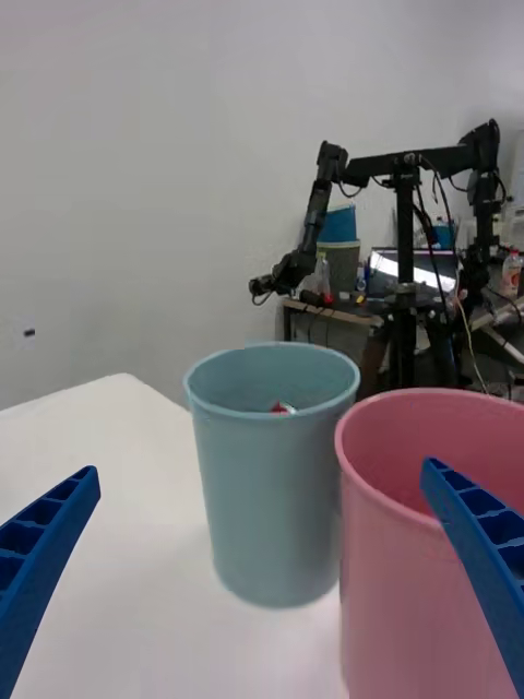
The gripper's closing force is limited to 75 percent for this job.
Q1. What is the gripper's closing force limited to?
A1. 75 percent

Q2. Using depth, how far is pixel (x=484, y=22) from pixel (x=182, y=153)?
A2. 239.1 cm

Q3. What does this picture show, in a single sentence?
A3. It shows a gripper's view of a blue-green bin and a pink bin by a white surface, with a black robot and a messy desk in the background.

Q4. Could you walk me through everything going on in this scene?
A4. Two open bins, one pale blue-green and one pink, stand side by side at a white surface, with the blue fingers of a gripper showing at the left and right edges. Behind them, a black robot with two arms on a central post stands near a cluttered desk. A plain, light-coloured wall fills much of the background.

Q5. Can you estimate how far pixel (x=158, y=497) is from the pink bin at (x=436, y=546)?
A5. 43.4 cm

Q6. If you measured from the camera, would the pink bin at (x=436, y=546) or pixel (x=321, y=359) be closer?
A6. the pink bin at (x=436, y=546)

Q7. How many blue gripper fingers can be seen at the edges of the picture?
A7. Two

